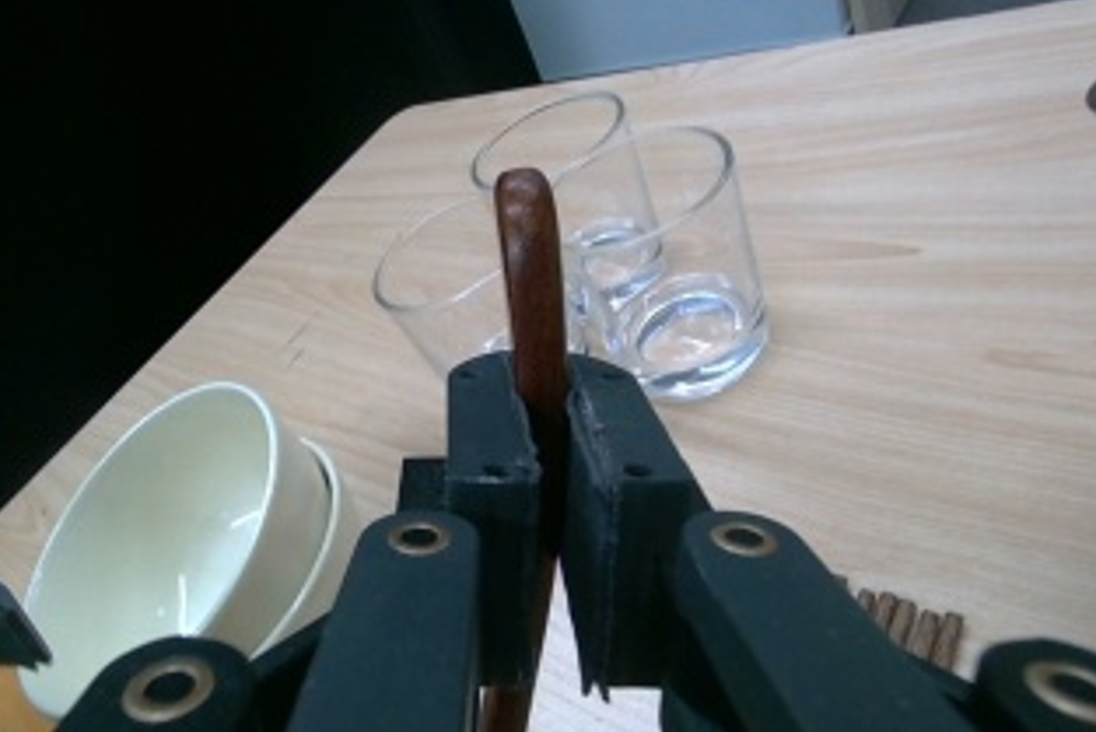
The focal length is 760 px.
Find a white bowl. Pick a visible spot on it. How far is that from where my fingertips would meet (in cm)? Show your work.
Where the fingertips would meet: at (526, 412), depth ~ 11.2 cm
White bowl: at (187, 537), depth ~ 30.2 cm
Forward = object depth - fingertip depth = 30.2 - 11.2 = 19.0 cm
Right of the fingertips ~ -12.0 cm
Down from the fingertips ~ 6.1 cm
Distance = sqrt(forward**2 + right**2 + down**2) = sqrt(19.0**2 + (-12.0)**2 + 6.1**2) = 23.3 cm
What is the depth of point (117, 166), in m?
1.296
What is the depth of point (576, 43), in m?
1.800
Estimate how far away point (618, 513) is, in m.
0.075
